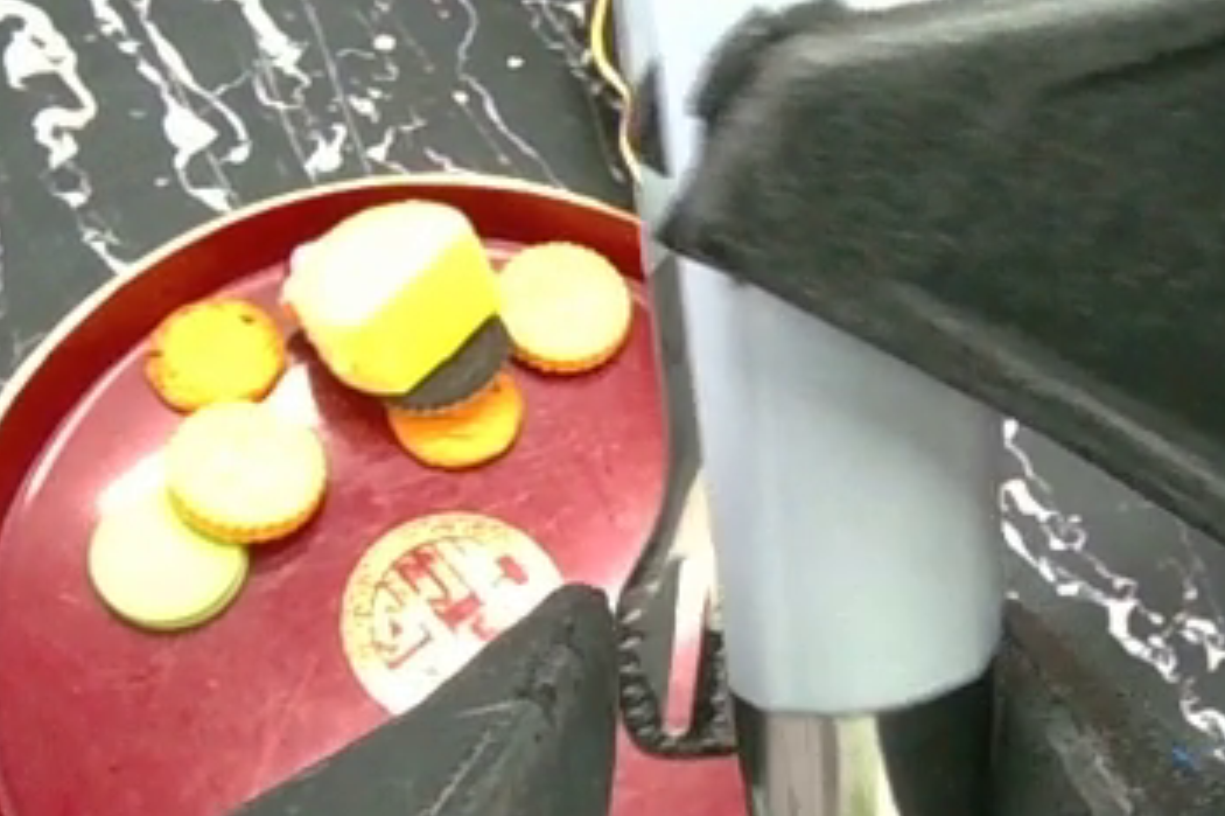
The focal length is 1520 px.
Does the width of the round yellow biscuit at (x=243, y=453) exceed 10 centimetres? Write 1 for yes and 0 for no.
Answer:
0
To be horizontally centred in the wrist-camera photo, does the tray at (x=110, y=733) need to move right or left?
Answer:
Right
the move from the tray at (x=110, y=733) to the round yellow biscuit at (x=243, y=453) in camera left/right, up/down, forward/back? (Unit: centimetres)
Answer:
Right by 3.0 centimetres, then up by 8.3 centimetres, then forward by 2.6 centimetres
